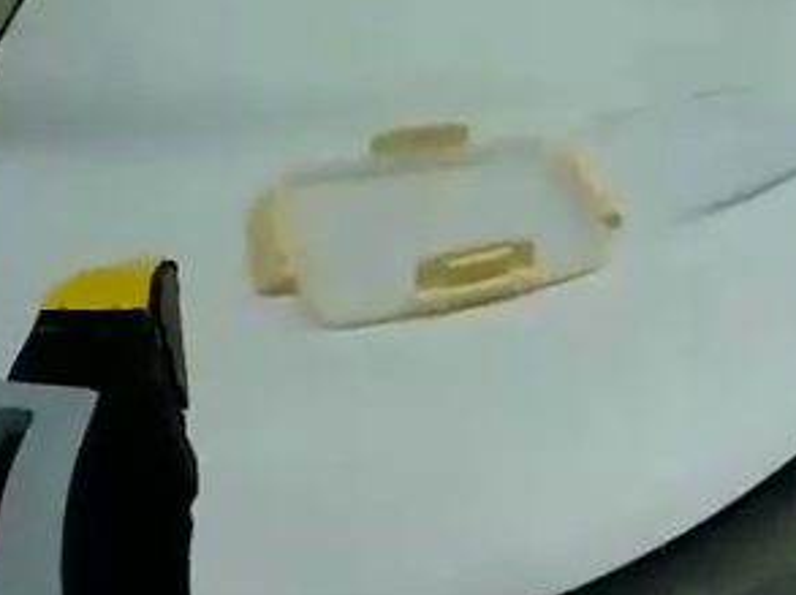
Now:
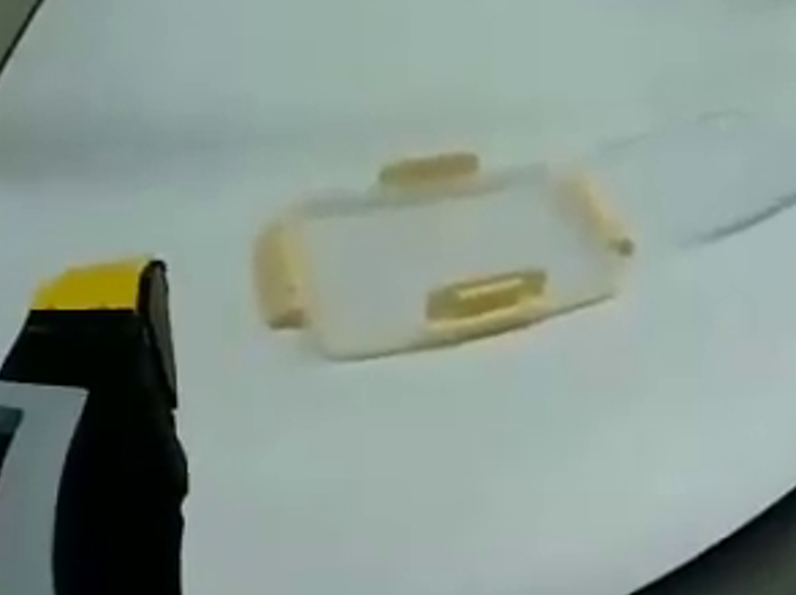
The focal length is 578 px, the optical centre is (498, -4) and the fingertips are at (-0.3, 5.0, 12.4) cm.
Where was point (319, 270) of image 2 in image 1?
[310, 239]
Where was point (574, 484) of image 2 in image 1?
[562, 458]
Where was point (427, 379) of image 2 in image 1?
[419, 347]
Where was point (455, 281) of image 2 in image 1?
[444, 250]
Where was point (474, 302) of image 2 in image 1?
[463, 272]
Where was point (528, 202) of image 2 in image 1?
[519, 173]
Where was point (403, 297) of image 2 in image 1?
[394, 266]
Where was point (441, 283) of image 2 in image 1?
[431, 253]
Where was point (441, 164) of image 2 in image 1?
[432, 134]
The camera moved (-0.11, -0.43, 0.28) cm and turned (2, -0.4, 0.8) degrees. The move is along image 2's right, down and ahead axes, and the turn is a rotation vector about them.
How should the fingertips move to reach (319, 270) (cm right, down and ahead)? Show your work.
In image 1: (310, 239)
Lens distortion: too large to triangulate
Depth by eye ≈ 26.9 cm
Right of the camera ≈ -9.4 cm
Down from the camera ≈ 14.4 cm
From the fingertips = (right, down, depth) - fingertips = (-9.4, 14.4, 26.9) - (-0.3, 5.0, 12.4) = (-9.1, 9.4, 14.5) cm
Between the fingers? no
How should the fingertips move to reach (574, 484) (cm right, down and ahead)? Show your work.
In image 1: (562, 458)
Lens distortion: too large to triangulate
Depth by eye ≈ 17.6 cm
Right of the camera ≈ 3.2 cm
Down from the camera ≈ 20.5 cm
From the fingertips = (right, down, depth) - fingertips = (3.2, 20.5, 17.6) - (-0.3, 5.0, 12.4) = (3.5, 15.5, 5.2) cm
Between the fingers? no
